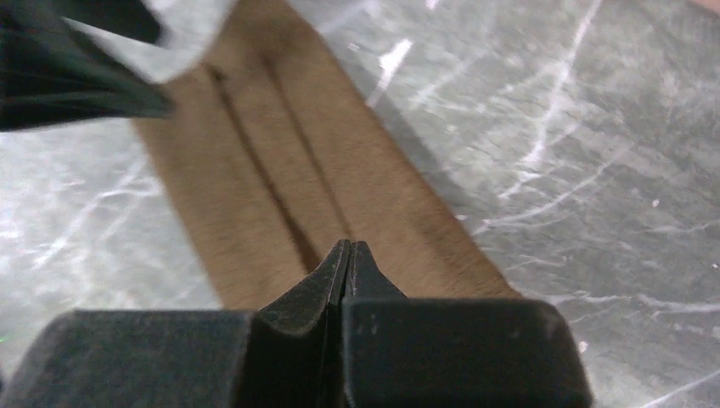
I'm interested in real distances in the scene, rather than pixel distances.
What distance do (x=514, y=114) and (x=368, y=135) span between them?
7.7 centimetres

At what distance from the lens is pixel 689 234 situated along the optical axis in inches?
6.39

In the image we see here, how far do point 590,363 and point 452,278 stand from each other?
0.077 metres

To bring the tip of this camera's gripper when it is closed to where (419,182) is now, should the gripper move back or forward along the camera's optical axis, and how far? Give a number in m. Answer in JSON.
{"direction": "forward", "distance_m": 0.042}

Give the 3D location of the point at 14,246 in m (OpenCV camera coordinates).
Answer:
(-0.325, 0.040, 0.336)

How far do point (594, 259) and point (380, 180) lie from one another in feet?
0.367

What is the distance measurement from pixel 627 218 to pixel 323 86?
0.171 meters

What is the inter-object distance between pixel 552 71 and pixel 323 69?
4.84 inches

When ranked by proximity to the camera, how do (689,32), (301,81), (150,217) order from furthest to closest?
(150,217), (301,81), (689,32)

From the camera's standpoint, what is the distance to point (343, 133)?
0.210 m

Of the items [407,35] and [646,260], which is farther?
[407,35]

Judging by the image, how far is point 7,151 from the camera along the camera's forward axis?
34.0cm

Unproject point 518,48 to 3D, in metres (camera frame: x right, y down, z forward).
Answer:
(0.077, -0.078, 0.187)

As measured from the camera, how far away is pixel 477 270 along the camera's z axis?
0.587 feet

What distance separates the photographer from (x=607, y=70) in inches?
6.81

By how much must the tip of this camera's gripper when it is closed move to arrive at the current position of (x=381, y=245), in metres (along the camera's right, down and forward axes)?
(0.014, 0.005, 0.053)

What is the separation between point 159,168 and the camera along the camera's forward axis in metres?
0.250

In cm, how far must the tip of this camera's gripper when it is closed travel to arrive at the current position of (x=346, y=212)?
6.5

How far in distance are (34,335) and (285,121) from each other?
1.037ft

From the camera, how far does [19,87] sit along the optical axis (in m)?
0.149

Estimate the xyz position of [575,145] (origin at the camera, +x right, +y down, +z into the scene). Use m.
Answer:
(0.101, -0.027, 0.178)

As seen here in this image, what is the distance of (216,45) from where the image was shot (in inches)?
9.50

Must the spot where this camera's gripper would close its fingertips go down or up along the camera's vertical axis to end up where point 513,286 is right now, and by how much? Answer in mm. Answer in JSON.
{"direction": "down", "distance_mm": 24}

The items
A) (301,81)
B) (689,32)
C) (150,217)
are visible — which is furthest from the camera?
(150,217)

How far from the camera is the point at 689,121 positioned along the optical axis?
162 millimetres

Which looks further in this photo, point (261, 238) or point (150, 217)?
point (150, 217)
